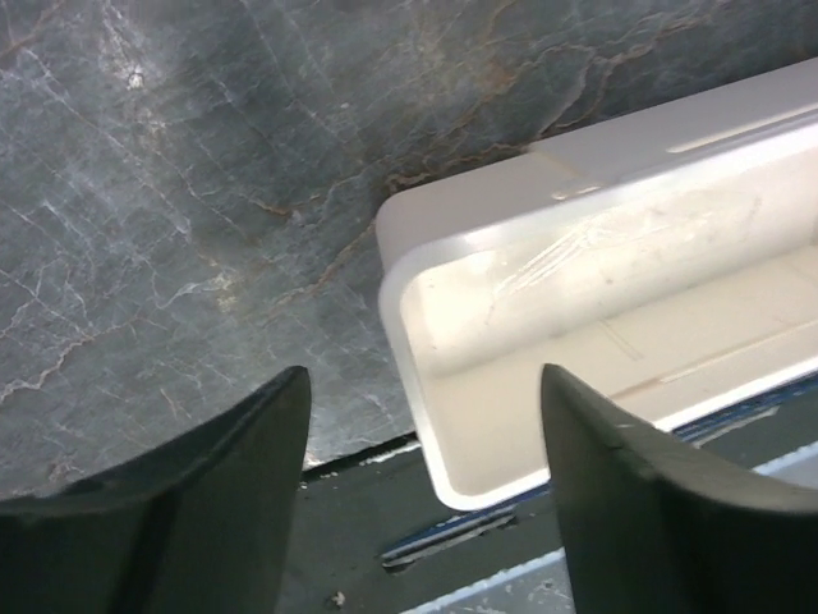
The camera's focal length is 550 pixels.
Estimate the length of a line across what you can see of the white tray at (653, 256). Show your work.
Real size ≈ 10.7 cm
Edges: (647, 111), (751, 395)
Apparent size = √((751 − 647)² + (395 − 111)²) = 302 px
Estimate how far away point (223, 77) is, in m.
0.156
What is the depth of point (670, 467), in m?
0.080
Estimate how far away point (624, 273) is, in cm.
22.6
